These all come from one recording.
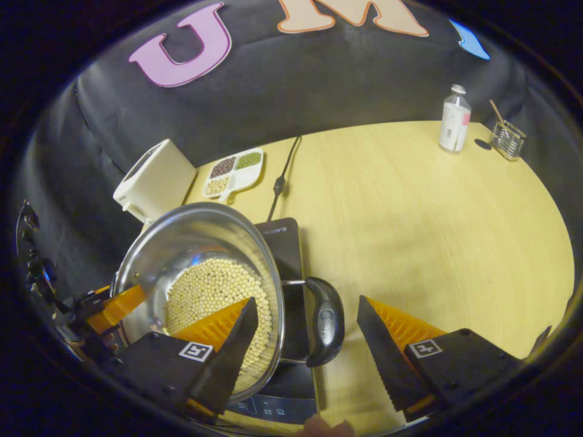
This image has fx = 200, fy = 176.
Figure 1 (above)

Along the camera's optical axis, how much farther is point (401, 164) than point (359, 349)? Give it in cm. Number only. 15.3
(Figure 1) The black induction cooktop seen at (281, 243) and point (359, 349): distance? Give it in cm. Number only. 19.4
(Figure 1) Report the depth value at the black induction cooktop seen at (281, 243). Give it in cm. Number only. 25.2
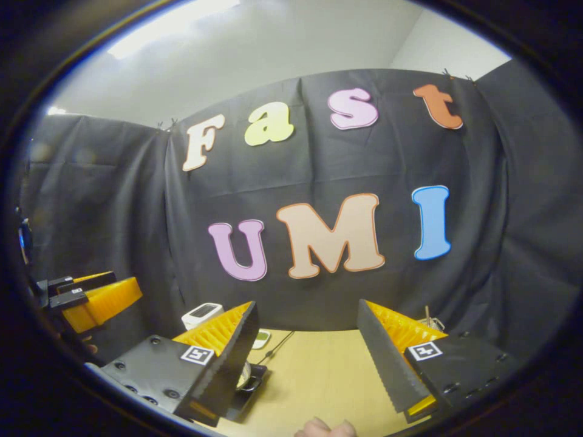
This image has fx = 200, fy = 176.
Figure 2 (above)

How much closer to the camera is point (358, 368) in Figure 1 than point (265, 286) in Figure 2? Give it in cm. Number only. 62.1
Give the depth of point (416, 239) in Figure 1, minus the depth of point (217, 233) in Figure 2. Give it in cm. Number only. -56.0
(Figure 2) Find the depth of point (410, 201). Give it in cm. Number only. 61.3
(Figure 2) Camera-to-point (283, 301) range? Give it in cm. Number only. 77.8
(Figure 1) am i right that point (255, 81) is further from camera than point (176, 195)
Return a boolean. False
